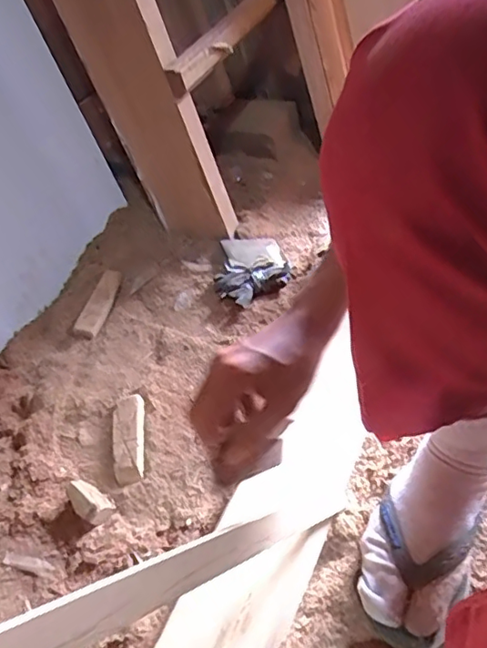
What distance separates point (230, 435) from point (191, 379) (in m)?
0.322

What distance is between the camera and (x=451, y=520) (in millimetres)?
535

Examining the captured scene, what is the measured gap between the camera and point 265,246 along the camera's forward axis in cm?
91.2

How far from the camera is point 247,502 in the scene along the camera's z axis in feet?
1.956

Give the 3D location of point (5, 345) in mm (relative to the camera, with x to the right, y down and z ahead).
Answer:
(-356, 32, 852)

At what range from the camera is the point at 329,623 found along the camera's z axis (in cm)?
55.6

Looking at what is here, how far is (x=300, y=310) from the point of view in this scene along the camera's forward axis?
1.607 feet

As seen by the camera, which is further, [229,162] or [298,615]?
[229,162]

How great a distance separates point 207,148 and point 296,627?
628 millimetres

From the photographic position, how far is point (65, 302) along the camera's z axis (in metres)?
0.907

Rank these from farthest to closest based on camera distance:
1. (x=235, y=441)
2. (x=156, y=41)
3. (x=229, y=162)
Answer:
(x=229, y=162) → (x=156, y=41) → (x=235, y=441)

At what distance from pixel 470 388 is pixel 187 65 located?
22.12 inches

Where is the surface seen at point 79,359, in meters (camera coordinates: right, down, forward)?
(-0.239, 0.051, 0.829)

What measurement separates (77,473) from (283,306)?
364 millimetres

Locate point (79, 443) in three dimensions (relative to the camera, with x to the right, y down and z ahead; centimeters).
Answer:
(-21.0, 15.4, 73.2)

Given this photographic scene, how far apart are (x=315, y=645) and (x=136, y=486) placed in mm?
261

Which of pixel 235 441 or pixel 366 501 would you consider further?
pixel 366 501

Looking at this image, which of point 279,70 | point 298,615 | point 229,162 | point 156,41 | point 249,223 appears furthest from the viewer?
point 279,70

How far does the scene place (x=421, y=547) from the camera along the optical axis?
53.5cm

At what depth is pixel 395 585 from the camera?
53.7cm

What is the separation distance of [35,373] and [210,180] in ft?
1.277

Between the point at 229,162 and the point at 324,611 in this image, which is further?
the point at 229,162

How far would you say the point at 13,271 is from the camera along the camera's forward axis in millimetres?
856
